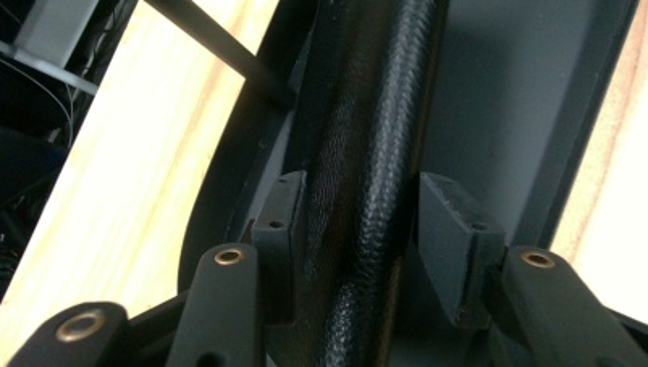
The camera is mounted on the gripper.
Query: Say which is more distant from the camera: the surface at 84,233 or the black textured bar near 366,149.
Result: The surface at 84,233.
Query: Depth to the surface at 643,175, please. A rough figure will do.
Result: About 13 cm.
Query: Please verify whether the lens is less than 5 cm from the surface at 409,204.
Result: No.
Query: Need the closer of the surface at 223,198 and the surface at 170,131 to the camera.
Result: The surface at 223,198.
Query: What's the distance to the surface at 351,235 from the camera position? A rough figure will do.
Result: About 10 cm.
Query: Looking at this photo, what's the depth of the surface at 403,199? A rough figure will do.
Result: About 10 cm.
